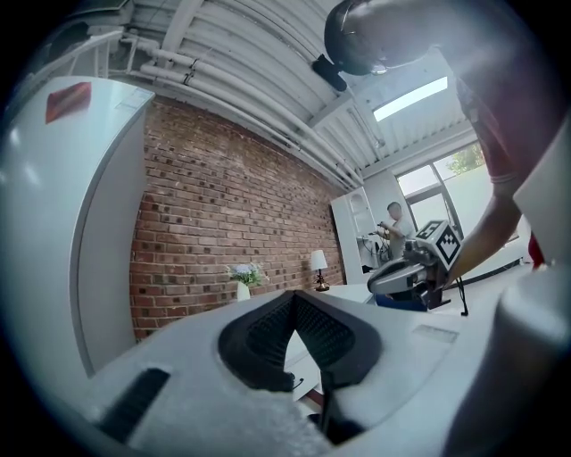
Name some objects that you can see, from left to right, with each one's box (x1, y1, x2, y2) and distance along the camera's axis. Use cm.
- white flower vase: [236, 281, 251, 302], 67.9 cm
- table lamp: [310, 250, 329, 292], 120.3 cm
- white cabinet: [331, 187, 377, 284], 177.2 cm

